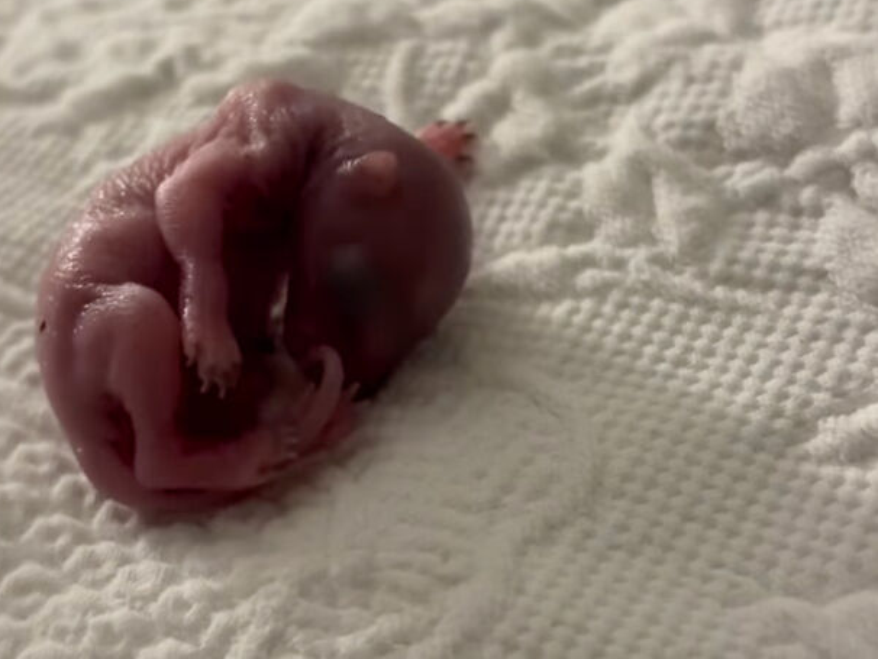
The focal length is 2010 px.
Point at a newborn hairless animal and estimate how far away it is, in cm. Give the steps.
Pixel: (225, 277)
Opposite edges: (73, 446), (464, 125)
Size in pixels = √((464 - 73)² + (446 - 125)²) = 506 px
Real size ≈ 3.3 cm
Distance = focal length · real size / size in pixels = 2010 · 3.3 / 506 = 13.1 cm
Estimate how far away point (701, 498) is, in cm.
12.5
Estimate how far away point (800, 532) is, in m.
0.122
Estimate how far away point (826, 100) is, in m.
0.141
